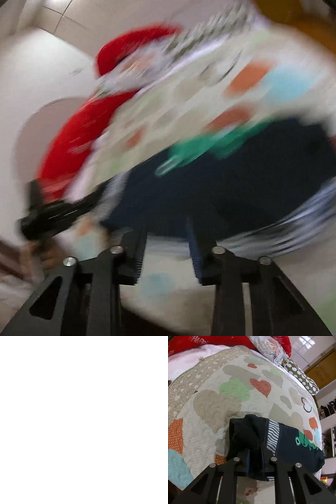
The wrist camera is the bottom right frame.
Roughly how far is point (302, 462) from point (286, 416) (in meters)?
0.18

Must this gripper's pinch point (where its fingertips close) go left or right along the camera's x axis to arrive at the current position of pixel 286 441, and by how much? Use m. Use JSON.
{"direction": "right", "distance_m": 0.087}

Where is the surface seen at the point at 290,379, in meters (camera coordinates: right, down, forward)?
(0.263, -0.285, 0.449)

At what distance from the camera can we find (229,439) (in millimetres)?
161

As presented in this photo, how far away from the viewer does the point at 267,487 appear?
0.472 feet

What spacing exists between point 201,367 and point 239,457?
11.79 inches

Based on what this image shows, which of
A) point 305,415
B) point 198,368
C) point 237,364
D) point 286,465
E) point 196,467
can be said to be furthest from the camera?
point 305,415

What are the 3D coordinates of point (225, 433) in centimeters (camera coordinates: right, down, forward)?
(-5.8, 2.8, 16.2)

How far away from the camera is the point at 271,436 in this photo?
0.16 metres

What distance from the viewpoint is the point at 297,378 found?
0.50 metres

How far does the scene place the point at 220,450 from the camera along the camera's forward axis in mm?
144

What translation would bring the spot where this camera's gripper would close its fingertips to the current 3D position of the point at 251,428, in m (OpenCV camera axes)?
(-0.007, -0.024, 0.006)

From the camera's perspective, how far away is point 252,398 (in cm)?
23.3

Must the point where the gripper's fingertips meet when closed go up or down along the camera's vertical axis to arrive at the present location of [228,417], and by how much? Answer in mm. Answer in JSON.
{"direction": "up", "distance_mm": 46}

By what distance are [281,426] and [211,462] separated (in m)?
0.19

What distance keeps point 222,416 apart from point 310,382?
2.412 ft

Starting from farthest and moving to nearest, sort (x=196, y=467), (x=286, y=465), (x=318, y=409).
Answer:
(x=318, y=409) → (x=196, y=467) → (x=286, y=465)

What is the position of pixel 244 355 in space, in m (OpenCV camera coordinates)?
(-0.044, -0.352, 0.325)

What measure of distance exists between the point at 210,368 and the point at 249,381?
154mm

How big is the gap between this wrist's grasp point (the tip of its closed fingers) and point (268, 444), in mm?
39

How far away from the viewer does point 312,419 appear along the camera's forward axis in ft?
1.18

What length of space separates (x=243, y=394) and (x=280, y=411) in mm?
138

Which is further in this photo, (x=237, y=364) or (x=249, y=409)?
(x=237, y=364)

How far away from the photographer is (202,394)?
6.71 inches

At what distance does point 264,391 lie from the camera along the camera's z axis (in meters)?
0.27

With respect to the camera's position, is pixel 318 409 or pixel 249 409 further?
pixel 318 409
